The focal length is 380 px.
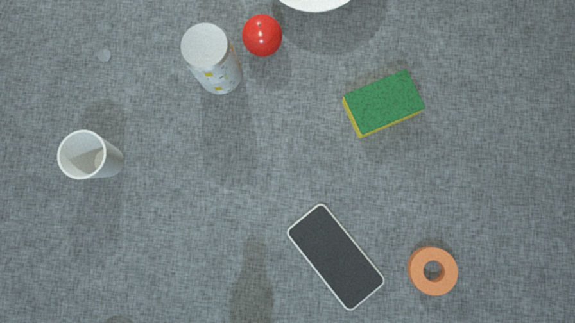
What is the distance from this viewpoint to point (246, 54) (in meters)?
0.638

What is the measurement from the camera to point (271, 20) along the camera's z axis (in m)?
0.585

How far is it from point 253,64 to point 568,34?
52.2 centimetres

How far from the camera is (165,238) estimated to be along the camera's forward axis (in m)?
0.601

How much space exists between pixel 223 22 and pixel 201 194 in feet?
0.974

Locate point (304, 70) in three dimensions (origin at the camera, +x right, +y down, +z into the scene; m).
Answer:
(0.028, -0.153, 0.630)

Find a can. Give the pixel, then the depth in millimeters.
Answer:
(211, 57), 523 millimeters

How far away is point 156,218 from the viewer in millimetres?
606

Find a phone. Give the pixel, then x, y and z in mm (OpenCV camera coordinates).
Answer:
(335, 257), at (74, 148, 578)

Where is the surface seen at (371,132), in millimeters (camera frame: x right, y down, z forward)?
(131, -46, 589)

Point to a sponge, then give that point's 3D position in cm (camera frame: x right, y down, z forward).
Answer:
(382, 103), at (14.7, -9.0, 58.0)

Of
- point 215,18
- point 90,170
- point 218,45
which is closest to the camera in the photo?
point 218,45

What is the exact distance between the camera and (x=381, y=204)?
1.949 feet

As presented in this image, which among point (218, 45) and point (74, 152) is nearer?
point (218, 45)

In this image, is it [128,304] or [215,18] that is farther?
[215,18]

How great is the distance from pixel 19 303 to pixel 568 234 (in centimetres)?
86.5

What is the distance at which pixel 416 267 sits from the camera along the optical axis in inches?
22.07

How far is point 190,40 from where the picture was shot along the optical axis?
528 mm

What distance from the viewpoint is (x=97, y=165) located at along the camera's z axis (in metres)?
0.618

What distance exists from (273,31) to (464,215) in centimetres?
41.2
